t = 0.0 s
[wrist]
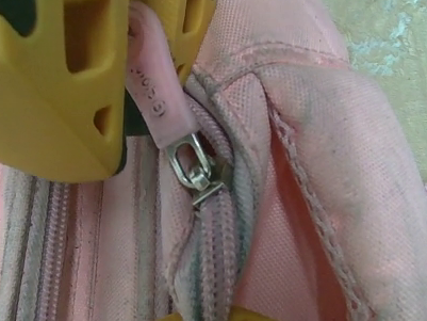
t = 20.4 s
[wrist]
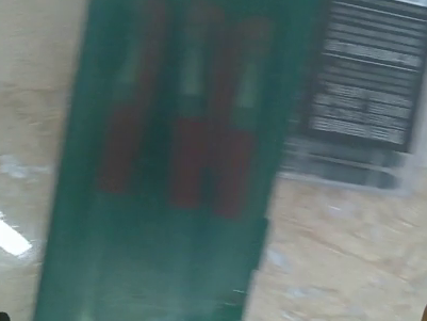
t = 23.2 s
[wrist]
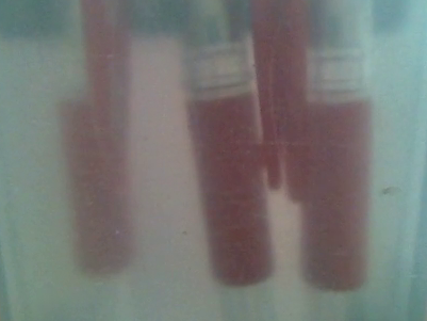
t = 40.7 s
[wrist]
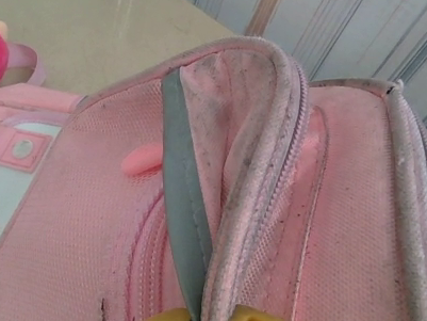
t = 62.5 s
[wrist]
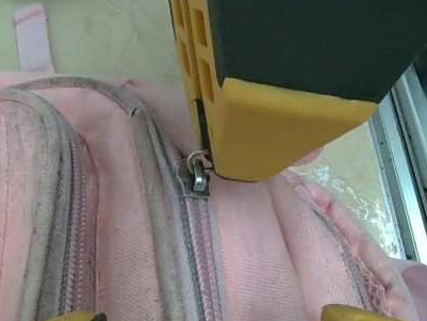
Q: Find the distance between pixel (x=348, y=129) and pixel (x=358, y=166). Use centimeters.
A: about 18.4 cm
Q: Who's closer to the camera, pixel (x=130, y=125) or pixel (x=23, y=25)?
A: pixel (x=130, y=125)
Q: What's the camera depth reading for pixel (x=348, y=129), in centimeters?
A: about 8.2 cm
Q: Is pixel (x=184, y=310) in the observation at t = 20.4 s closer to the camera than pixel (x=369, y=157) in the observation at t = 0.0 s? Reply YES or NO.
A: NO
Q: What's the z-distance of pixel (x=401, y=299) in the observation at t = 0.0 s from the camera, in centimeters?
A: about 8.2 cm
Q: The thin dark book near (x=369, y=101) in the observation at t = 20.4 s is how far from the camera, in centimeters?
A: about 16.2 cm
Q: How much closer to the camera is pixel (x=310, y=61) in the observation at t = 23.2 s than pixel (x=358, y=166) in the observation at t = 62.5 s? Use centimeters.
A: 20.0 cm
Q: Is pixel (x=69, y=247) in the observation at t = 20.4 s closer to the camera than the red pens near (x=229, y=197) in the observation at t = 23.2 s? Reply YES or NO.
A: NO
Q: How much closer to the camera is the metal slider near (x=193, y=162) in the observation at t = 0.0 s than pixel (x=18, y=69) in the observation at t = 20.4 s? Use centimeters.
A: 6.0 cm
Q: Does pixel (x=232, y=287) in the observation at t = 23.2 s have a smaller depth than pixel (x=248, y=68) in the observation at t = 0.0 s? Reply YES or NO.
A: YES
